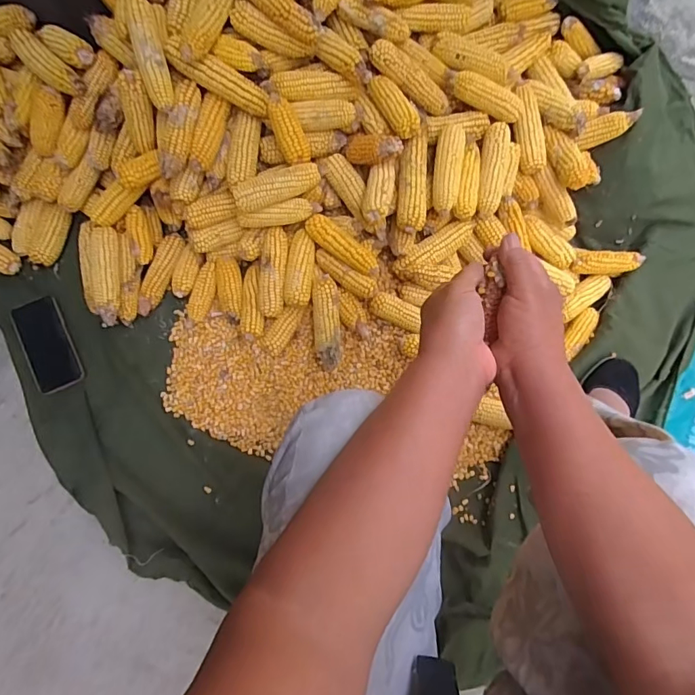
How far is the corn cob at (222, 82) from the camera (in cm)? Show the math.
Opposite edges: (164, 46), (267, 106)
Physical size parallel to the image plane ≈ 18.2 cm
Size in the image = √((267 - 164)² + (106 - 46)²) = 119 px
Focal length ≈ 470 px
Distance = focal length · physical size / size in the image = 470 · 18.2 / 119 = 71.9 cm
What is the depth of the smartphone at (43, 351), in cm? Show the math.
Opposite edges: (30, 302), (65, 388)
Physical size parallel to the image plane ≈ 15.8 cm
Size in the image = √((65 - 30)² + (388 - 302)²) = 93 px
Distance = focal length · physical size / size in the image = 470 · 15.8 / 93 = 79.8 cm
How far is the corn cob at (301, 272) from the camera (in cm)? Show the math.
Opposite edges: (304, 229), (295, 307)
Physical size parallel to the image plane ≈ 13.3 cm
Size in the image = √((304 - 295)² + (307 - 229)²) = 79 px
Distance = focal length · physical size / size in the image = 470 · 13.3 / 79 = 79.1 cm
